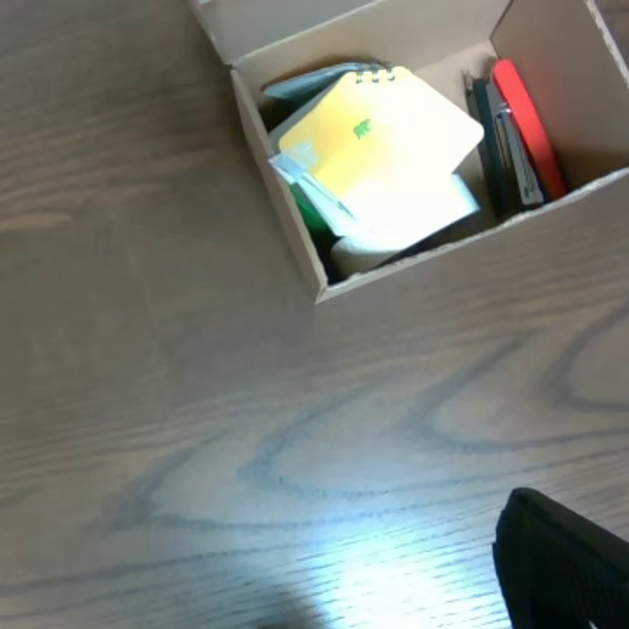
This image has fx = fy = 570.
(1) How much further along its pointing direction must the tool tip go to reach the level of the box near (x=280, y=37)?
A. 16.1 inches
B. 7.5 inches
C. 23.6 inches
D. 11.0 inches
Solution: D. 11.0 inches
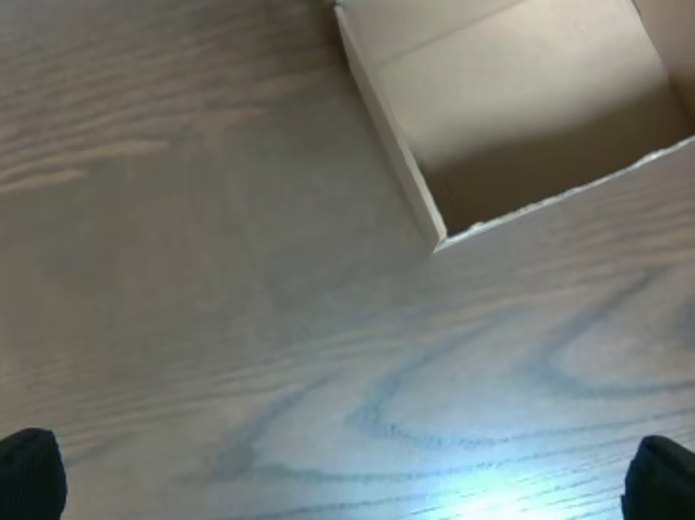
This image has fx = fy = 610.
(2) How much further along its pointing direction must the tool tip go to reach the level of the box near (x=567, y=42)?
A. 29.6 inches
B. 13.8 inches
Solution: B. 13.8 inches
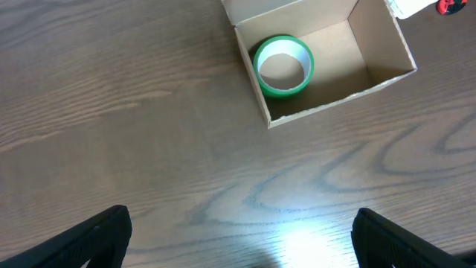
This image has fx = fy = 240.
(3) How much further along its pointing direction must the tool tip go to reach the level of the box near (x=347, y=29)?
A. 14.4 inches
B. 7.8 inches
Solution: A. 14.4 inches
